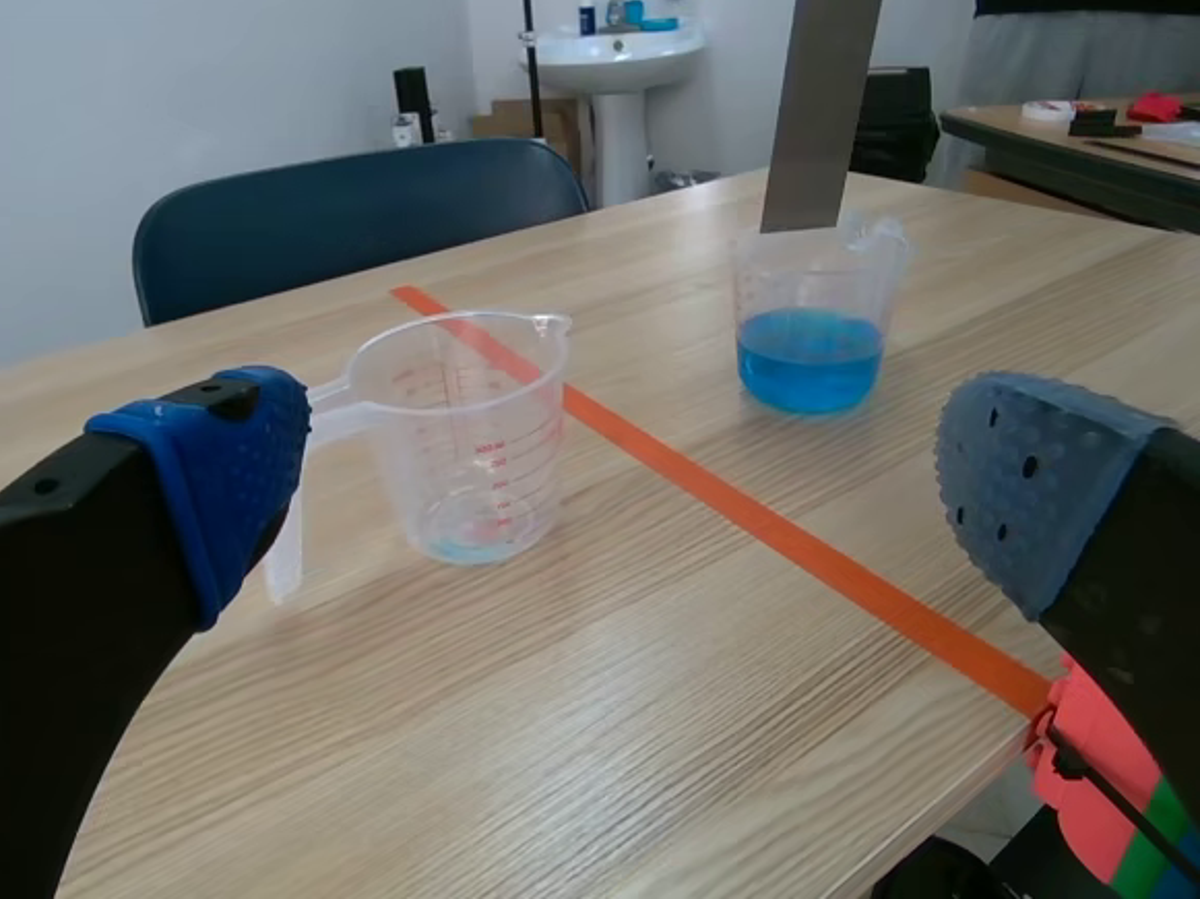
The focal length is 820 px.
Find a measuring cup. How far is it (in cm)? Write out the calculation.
Position in the image: (816, 290)
Opposite edges: (735, 318), (888, 312)
Size in the image = sqrt((888 - 735)**2 + (318 - 312)**2) = 153 px
Real size ~ 7.7 cm
Distance = focal length * real size / size in the image = 820 * 7.7 / 153 = 41.3 cm
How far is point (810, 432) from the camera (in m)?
0.43
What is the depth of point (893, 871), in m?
0.24
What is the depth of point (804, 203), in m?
0.40
